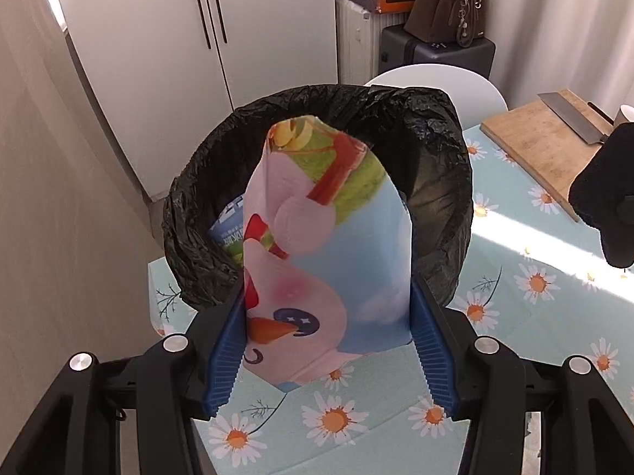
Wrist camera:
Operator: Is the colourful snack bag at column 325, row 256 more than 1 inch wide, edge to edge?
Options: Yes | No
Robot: Yes
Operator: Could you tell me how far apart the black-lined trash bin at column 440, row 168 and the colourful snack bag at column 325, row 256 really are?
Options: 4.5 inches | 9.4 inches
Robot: 9.4 inches
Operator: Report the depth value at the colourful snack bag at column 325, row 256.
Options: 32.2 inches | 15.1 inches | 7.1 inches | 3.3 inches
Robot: 3.3 inches
